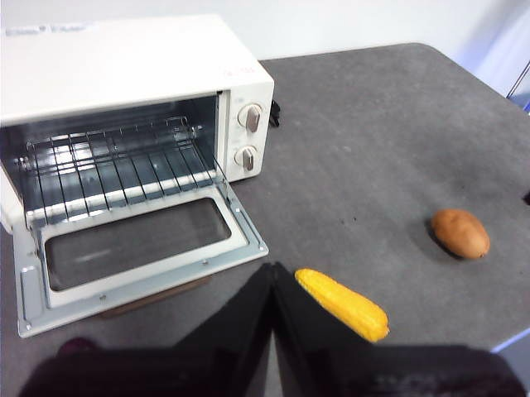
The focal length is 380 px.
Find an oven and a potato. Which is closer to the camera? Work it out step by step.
Oven: pixel (124, 59), depth ~ 47.1 cm
Potato: pixel (460, 233), depth ~ 57.1 cm
Depths: 47.1 < 57.1
Closer to the camera: oven
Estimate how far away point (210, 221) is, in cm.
58.1
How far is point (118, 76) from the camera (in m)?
0.444
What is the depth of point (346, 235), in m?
0.599
